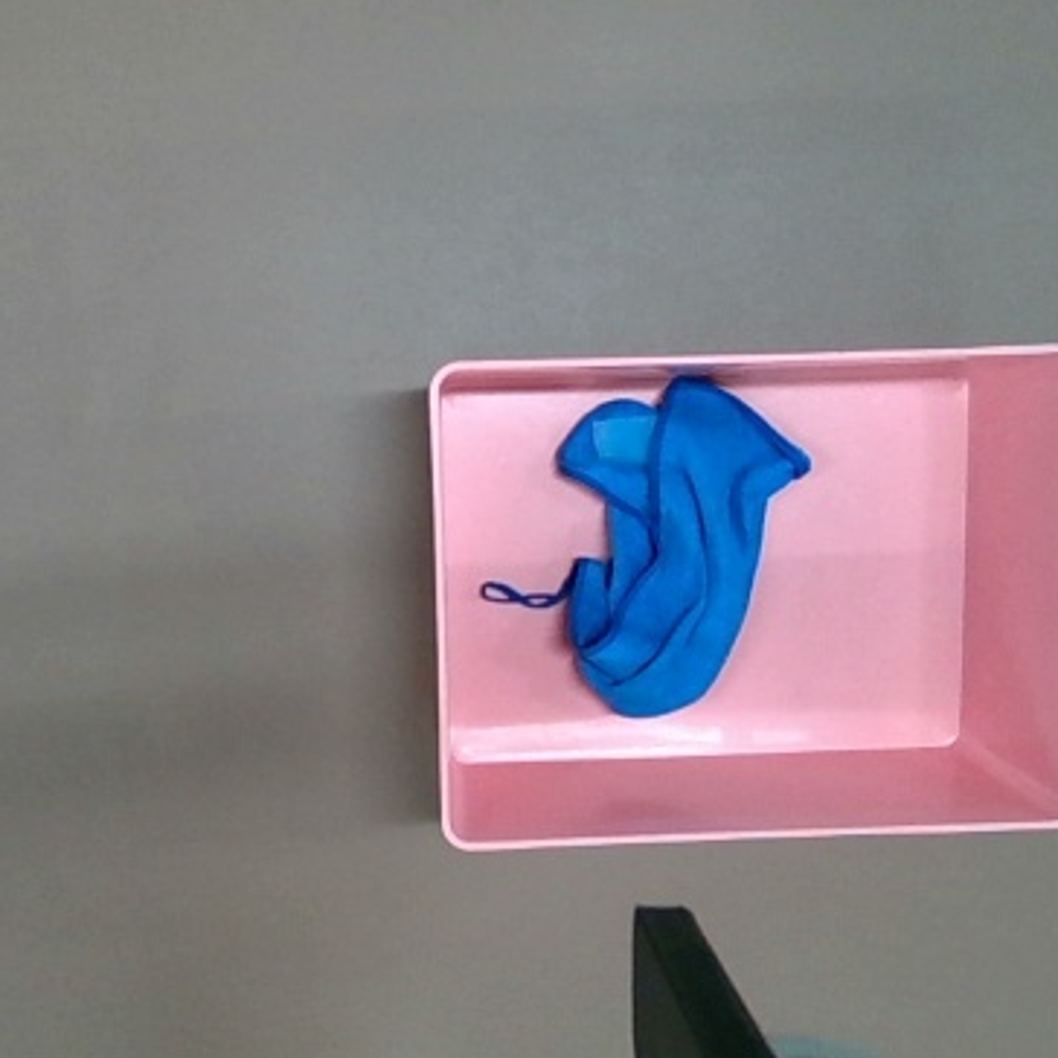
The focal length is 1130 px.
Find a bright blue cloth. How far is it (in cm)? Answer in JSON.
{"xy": [690, 472], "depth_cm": 61.7}
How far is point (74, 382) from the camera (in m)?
0.629
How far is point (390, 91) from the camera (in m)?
0.609
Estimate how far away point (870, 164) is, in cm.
61.3
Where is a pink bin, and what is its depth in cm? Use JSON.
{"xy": [902, 690], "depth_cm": 65.0}
